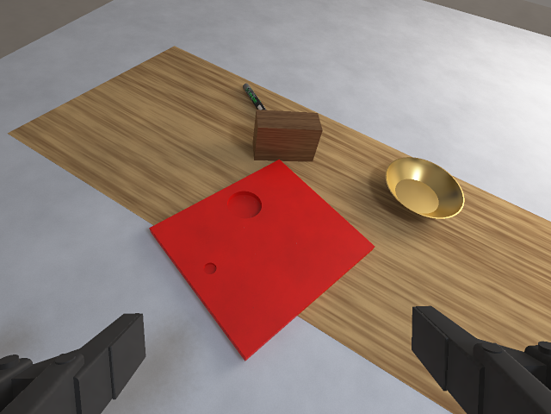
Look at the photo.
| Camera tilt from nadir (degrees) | 38 degrees |
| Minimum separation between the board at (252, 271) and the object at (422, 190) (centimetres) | 6.0 cm |
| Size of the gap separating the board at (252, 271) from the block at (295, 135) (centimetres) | 0.5 cm |
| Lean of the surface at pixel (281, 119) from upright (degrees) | 90 degrees |
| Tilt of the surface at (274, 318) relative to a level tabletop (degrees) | 0 degrees |
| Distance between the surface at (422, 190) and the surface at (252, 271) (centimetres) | 24.4 cm |
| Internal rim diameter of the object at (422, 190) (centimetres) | 9.3 cm |
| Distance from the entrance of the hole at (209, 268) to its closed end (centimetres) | 0.3 cm |
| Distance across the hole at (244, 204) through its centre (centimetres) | 3.7 cm |
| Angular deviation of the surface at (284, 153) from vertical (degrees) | 0 degrees |
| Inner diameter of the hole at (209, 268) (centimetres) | 1.2 cm |
